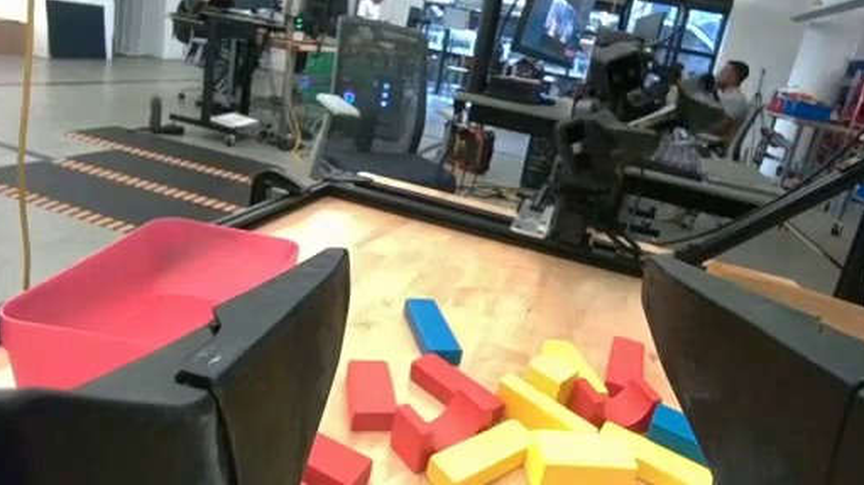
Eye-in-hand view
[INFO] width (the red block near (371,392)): 3 cm
